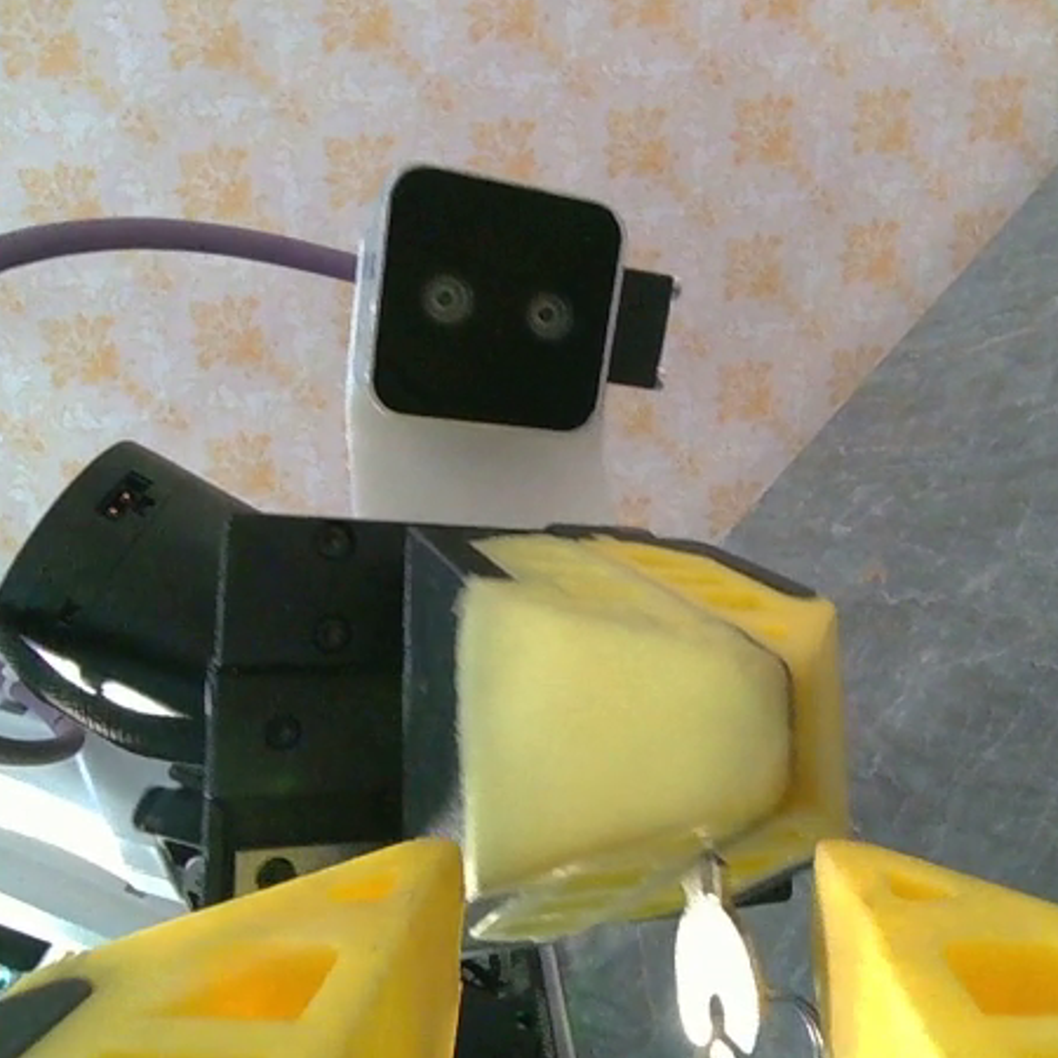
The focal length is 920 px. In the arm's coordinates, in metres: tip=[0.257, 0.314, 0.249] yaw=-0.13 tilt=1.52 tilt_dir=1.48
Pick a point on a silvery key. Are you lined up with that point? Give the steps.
Silvery key: pixel (706, 974)
Where the gripper would land if it went straight down: (640, 883)
Gap right in the picture: about -0.004 m
Gap up in the picture: about -0.001 m
Picture right, in the arm's axes = (cos(yaw), sin(yaw)) = (cos(-0.13), sin(-0.13)) = (0.992, -0.130)
Picture up, in the arm's axes = (-sin(yaw), cos(yaw)) = (0.130, 0.992)
Move = gap right * picture right + gap up * picture up = -0.004 * (0.992, -0.130) + (-0.001) * (0.130, 0.992) = (-0.004, 0.000) m
New position = tip + move = (0.257, 0.314) + (-0.004, 0.000) = (0.253, 0.314) m
Distance to move = sqrt((-0.004)^2 + 0.000^2) = 0.004 m
Lined up (within 0.02 m)? 0.004 < 0.02, so yes
